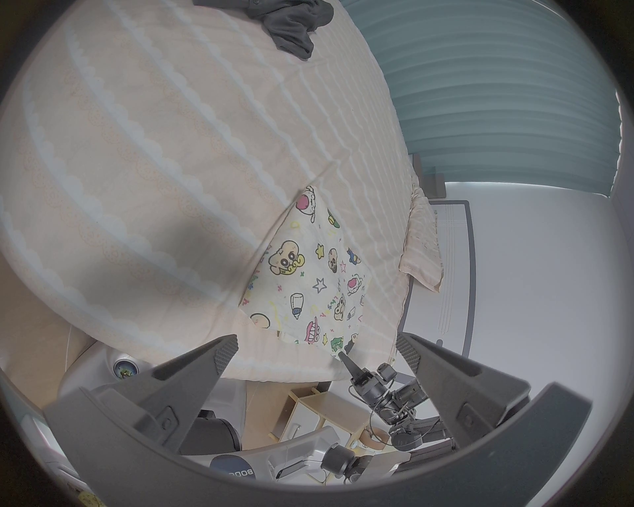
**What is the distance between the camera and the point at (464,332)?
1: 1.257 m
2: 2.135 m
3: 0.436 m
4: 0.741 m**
4

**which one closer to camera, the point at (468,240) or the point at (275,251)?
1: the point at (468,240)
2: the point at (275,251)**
2

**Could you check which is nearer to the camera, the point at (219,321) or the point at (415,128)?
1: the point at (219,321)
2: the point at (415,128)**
1

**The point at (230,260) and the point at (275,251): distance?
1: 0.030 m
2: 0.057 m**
2

